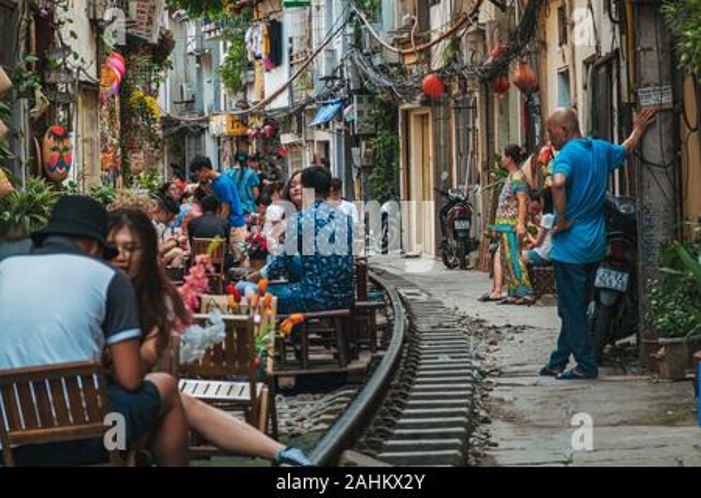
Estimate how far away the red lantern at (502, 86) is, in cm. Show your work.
Edges: (501, 75), (501, 98)
True span: about 36.9 cm
Span in the image = 98 - 75 = 23 px
Focal length: about 1810 px
Distance = focal length * true span / span in the image = 1810 * 36.9 / 23 = 2903.9 cm
